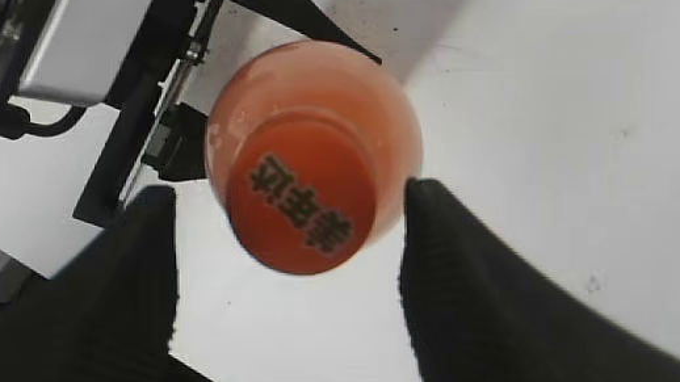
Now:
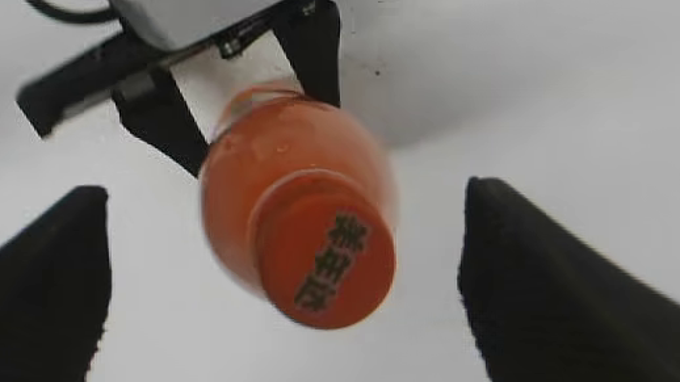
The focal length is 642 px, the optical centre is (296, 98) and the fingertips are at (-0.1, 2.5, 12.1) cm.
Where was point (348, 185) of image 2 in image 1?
[303, 112]
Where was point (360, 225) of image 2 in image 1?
[312, 146]
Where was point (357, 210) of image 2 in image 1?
[310, 132]
